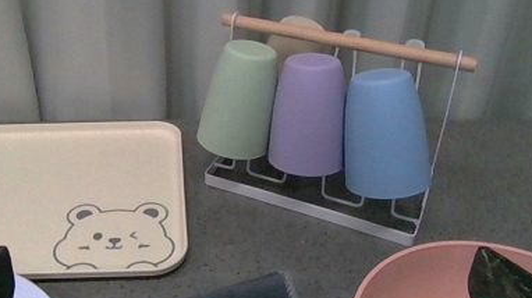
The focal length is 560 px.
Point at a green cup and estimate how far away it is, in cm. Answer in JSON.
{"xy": [234, 123], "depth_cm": 56.9}
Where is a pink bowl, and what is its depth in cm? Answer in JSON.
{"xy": [424, 279], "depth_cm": 40.2}
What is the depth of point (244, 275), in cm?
51.1
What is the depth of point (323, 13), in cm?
69.8
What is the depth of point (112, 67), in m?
0.720
